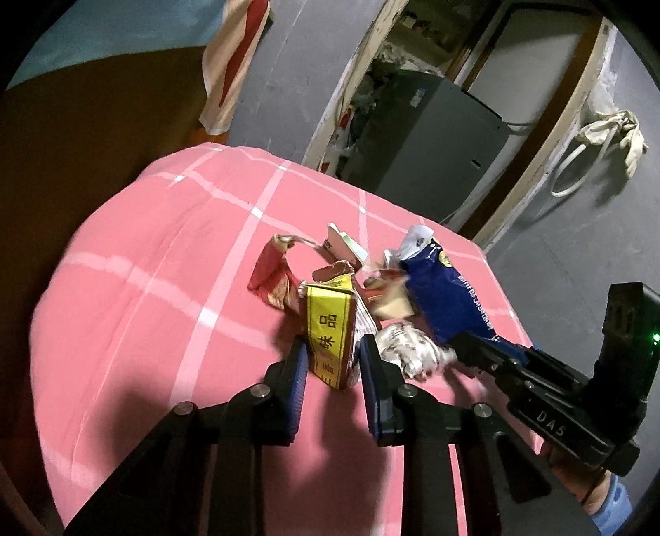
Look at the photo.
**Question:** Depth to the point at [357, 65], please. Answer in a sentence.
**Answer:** The depth is 43.3 centimeters.

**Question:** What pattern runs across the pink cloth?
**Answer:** Pale crisscrossing lines, like a check

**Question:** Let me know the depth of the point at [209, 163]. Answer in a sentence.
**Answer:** The depth is 19.8 centimeters.

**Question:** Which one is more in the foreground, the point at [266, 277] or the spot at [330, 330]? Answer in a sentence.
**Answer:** It's the spot at [330, 330].

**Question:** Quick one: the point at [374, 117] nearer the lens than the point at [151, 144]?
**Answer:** Nope

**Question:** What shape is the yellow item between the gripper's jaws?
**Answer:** Rectangular, like a small box

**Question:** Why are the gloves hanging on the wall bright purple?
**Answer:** They're not purple; they're whitish.

